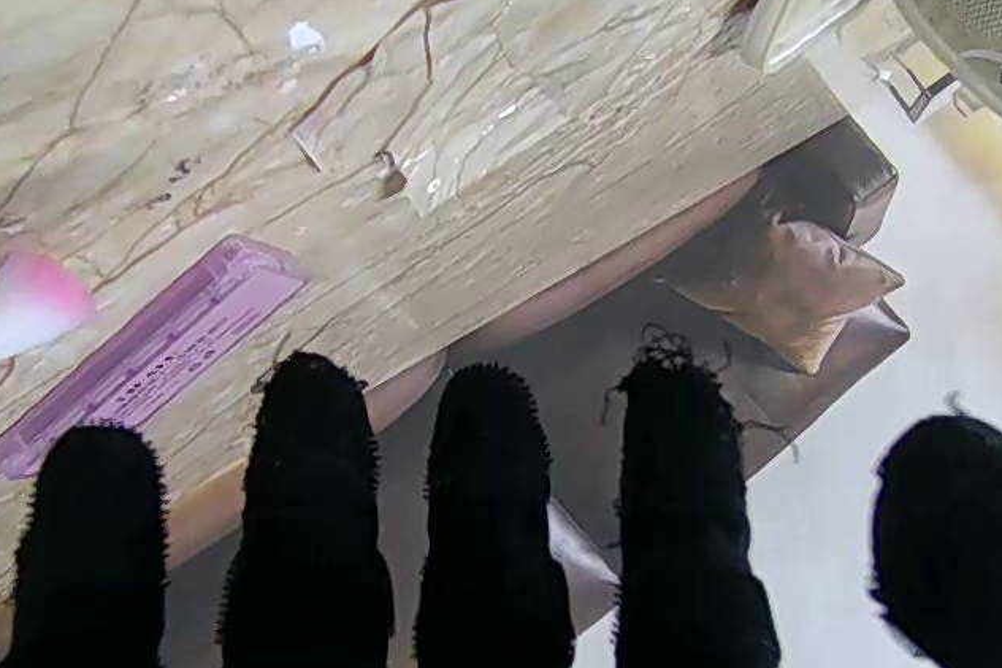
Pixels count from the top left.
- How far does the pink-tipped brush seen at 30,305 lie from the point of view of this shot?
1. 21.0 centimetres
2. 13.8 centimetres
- 1
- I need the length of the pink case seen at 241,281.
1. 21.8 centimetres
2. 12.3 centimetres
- 2
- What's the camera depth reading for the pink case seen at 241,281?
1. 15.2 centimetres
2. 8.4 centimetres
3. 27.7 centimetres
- 3
